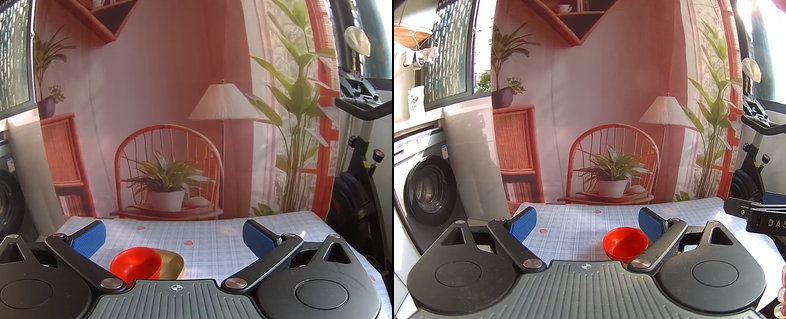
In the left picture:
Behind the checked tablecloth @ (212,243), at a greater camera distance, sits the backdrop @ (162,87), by 0.102 metres.
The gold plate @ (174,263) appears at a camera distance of 0.468 metres.
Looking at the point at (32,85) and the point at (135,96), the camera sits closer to the point at (135,96).
